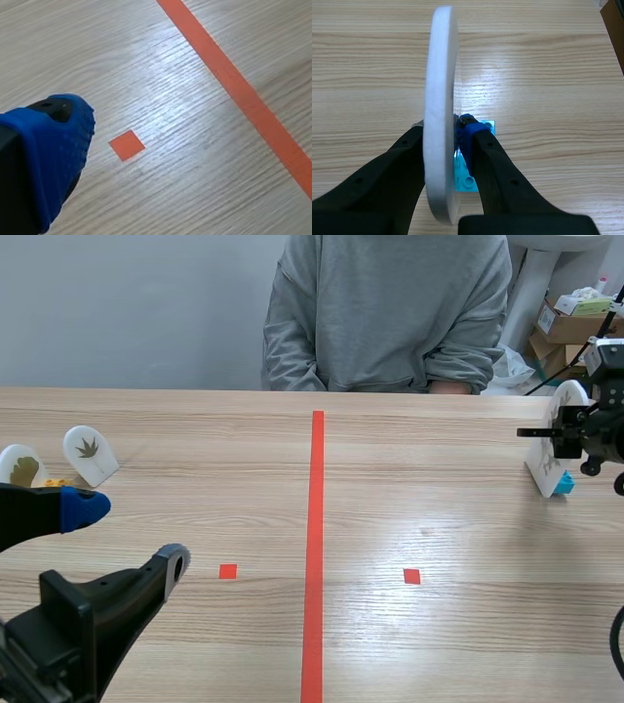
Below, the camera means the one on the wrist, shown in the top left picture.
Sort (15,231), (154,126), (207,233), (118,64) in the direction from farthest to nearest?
(118,64) → (154,126) → (207,233) → (15,231)

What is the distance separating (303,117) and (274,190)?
0.068 m

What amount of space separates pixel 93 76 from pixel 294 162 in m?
0.175

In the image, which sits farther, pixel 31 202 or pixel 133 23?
pixel 133 23

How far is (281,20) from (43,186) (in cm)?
33.8

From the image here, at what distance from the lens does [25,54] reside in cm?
38.2

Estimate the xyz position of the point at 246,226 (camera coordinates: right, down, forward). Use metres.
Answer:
(0.063, 0.076, 0.308)

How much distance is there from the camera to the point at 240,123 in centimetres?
34.5

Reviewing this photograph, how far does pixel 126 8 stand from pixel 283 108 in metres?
0.168

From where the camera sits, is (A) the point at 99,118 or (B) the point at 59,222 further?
(A) the point at 99,118

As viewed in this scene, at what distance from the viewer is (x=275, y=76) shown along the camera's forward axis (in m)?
0.365

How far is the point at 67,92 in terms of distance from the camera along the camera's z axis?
0.363 meters

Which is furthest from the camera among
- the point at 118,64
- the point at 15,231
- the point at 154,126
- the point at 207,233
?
the point at 118,64

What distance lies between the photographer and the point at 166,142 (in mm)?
340

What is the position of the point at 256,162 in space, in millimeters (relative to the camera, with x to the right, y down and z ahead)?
(76, 34, 329)

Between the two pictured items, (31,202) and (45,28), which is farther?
(45,28)

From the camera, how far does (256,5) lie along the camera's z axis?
0.402 meters

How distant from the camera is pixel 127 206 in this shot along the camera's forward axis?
318 millimetres

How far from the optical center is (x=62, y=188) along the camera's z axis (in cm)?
11.1

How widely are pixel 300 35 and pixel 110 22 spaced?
17.0 centimetres

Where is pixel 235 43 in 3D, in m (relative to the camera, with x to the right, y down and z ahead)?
(0.070, -0.065, 0.381)

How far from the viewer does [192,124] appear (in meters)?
0.346

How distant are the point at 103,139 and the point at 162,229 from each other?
0.082 metres
